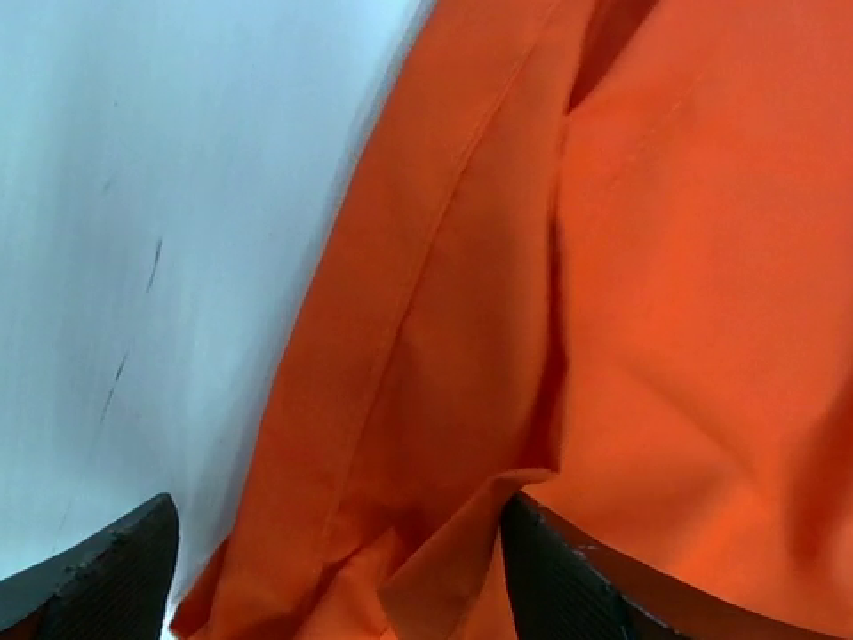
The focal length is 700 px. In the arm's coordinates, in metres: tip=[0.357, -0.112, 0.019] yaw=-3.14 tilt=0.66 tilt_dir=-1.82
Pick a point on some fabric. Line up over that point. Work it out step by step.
Fabric: pixel (608, 290)
Spot straight below the gripper: (325, 501)
Error right in the picture ≈ 0.059 m
Error up in the picture ≈ 0.044 m
Picture right, in the arm's axes = (cos(yaw), sin(yaw)) = (cos(-3.14), sin(-3.14)) = (-1.000, -0.002)
Picture up, in the arm's axes = (-sin(yaw), cos(yaw)) = (0.002, -1.000)
Move = error right × picture right + error up × picture up = 0.059 × (-1.000, -0.002) + 0.044 × (0.002, -1.000) = (-0.059, -0.044) m
Target = tip + move = (0.357, -0.112) + (-0.059, -0.044) = (0.298, -0.156) m
Length of the move = √((-0.059)² + (-0.044)²) = 0.074 m
Lined up before the move (within 0.02 m)? 0.074 ≥ 0.02, so no
